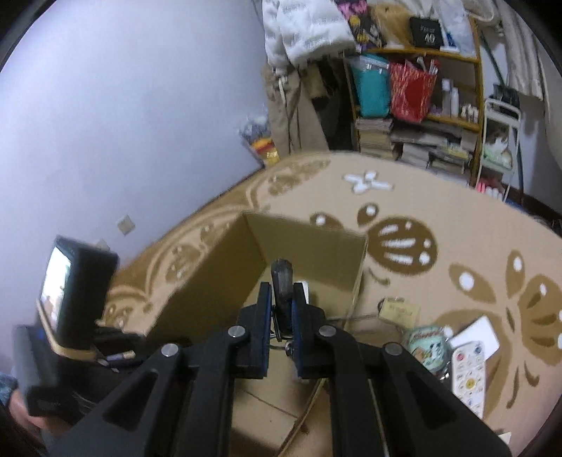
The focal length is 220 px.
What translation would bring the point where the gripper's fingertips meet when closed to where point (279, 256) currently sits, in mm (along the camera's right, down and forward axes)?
(-2, -8, 151)

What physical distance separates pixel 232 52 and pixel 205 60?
0.606ft

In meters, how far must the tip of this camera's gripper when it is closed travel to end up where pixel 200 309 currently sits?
0.12

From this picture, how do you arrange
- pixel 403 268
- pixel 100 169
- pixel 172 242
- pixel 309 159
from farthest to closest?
pixel 100 169 > pixel 309 159 > pixel 172 242 > pixel 403 268

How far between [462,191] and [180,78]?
1.28 m

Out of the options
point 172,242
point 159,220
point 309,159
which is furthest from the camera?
point 159,220

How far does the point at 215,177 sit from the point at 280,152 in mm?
409

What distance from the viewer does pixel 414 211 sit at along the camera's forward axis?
1.060 ft

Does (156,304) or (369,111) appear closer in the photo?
(156,304)

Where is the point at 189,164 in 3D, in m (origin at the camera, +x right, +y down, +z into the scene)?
(-0.504, -0.389, 1.099)

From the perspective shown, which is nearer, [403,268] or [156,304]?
[403,268]

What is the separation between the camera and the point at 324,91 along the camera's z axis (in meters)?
0.97

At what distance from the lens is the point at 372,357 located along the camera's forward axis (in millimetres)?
63

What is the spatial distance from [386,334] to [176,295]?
0.746ft

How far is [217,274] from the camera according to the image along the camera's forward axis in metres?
0.23

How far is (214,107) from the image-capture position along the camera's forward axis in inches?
40.94

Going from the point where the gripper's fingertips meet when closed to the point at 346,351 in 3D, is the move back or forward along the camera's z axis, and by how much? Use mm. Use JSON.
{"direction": "back", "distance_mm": 66}

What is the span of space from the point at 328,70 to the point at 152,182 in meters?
1.14

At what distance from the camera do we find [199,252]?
0.40m

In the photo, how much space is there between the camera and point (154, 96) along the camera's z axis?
2.672ft

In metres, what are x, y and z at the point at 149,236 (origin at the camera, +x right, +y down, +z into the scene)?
(-0.753, 0.013, 1.090)

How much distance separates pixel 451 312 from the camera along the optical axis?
0.19 meters

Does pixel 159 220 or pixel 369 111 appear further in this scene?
pixel 159 220

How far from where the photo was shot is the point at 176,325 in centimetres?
18.2

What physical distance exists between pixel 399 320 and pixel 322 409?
132mm

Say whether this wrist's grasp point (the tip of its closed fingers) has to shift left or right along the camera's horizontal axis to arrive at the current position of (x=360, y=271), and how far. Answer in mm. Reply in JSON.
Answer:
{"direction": "right", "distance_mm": 61}

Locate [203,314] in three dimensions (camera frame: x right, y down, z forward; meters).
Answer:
(-0.083, 0.088, 0.215)
